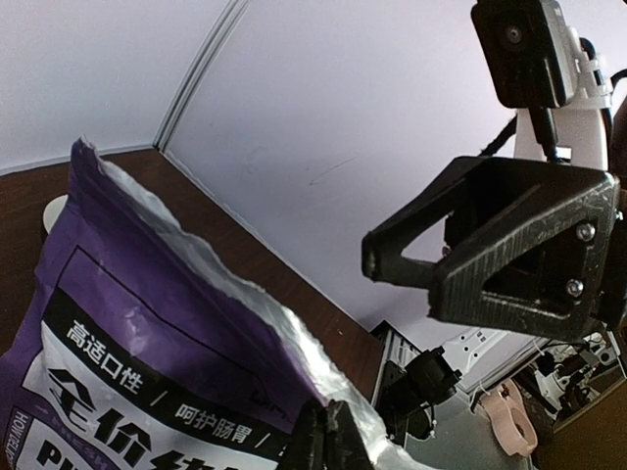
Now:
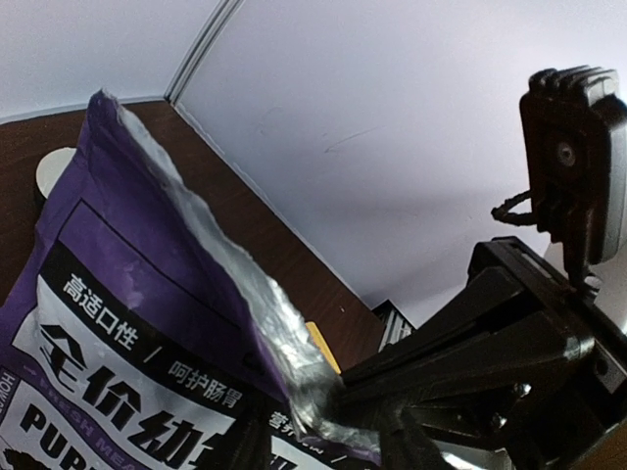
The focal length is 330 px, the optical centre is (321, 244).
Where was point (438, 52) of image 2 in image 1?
[404, 79]
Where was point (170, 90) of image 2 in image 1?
[158, 138]
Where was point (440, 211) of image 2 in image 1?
hidden
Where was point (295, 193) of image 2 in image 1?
[284, 227]
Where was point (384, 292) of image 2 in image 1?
[380, 313]
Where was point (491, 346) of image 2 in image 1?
moved
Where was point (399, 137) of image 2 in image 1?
[377, 163]
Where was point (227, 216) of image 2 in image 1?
[223, 253]
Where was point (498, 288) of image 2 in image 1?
moved
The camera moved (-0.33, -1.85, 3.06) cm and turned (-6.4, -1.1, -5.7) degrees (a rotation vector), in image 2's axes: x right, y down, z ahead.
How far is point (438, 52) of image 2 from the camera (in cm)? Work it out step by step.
Same point in image 1: (404, 79)
Lens distortion: too large to triangulate
Depth by eye ~ 49.6 cm
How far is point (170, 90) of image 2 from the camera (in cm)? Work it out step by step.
Same point in image 1: (158, 138)
Lens distortion: too large to triangulate
Depth by eye ~ 67.0 cm
